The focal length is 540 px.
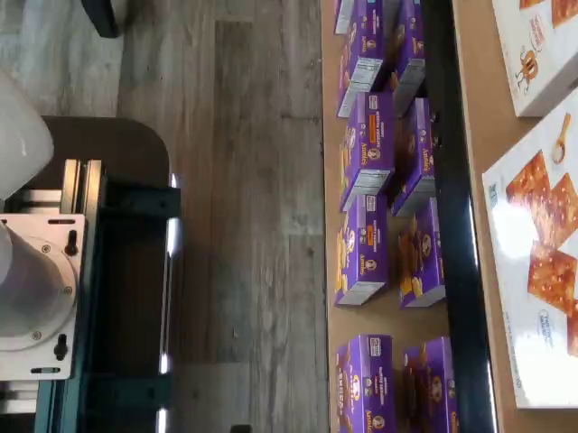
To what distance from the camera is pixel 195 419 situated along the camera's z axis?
37.92 inches

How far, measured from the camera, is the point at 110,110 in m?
1.10

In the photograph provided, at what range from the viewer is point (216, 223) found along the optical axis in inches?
41.08

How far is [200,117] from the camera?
43.58 inches

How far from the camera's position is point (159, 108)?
43.75 inches

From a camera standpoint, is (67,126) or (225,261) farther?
(225,261)

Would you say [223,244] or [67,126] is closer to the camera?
[67,126]

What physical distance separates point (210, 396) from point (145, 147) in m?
0.46

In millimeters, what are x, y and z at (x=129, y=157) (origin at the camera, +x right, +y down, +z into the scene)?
(-240, -99, 784)

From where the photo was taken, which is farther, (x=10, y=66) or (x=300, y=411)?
(x=10, y=66)

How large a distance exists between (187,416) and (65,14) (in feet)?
2.87

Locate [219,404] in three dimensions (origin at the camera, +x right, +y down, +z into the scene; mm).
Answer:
(-138, 317, 972)

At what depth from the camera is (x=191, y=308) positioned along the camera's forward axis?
100.6 centimetres

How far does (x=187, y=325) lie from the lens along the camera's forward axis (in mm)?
999

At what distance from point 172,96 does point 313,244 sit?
424 mm

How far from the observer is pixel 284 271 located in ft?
3.35

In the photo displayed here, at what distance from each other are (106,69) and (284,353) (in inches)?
27.06
